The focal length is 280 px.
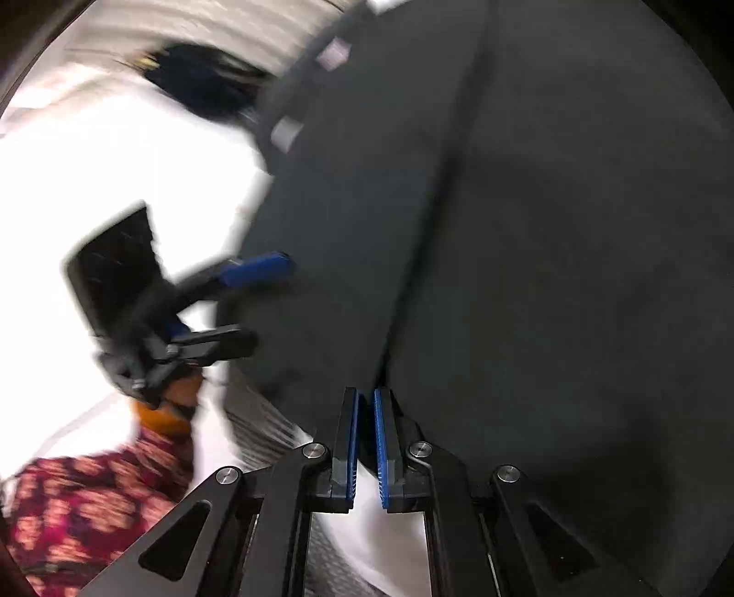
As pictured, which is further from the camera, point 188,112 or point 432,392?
point 188,112

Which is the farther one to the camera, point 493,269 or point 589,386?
point 493,269

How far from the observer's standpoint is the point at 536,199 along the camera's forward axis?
0.100 meters

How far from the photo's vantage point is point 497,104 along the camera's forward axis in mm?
111

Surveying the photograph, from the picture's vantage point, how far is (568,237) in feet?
0.299

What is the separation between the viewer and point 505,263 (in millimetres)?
109

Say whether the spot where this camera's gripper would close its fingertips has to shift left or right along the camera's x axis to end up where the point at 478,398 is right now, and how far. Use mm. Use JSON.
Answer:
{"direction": "right", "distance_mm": 45}

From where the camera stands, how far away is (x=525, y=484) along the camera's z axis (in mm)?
62

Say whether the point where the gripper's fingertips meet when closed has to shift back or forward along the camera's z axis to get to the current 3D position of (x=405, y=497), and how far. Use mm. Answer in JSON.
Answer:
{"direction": "back", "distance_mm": 63}

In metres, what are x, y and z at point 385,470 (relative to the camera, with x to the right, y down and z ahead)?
(0.005, 0.044, 0.075)

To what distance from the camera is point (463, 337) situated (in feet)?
0.384

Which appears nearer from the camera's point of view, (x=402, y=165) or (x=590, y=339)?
(x=590, y=339)

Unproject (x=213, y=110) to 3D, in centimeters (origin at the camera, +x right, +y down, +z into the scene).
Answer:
(-105.7, -145.0, 132.4)

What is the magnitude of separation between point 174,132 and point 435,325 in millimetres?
1932

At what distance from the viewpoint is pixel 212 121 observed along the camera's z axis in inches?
54.32

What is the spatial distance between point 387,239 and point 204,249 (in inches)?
45.96

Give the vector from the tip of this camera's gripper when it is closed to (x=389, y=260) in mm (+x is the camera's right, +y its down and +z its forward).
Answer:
(11, -69, 19)

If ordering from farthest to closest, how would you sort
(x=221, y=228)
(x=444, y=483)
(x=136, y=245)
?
(x=221, y=228)
(x=136, y=245)
(x=444, y=483)

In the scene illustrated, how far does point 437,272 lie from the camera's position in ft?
0.427

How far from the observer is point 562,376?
8.9cm

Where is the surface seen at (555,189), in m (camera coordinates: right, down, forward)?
(0.082, -0.058, 0.094)

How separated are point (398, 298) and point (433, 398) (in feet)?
0.170

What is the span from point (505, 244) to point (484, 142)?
6.0cm

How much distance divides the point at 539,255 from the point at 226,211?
1.440m

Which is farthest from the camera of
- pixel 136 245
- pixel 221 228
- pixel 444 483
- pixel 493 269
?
pixel 221 228

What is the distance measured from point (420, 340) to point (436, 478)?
0.070 metres

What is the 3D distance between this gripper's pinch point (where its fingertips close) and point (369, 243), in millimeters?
87
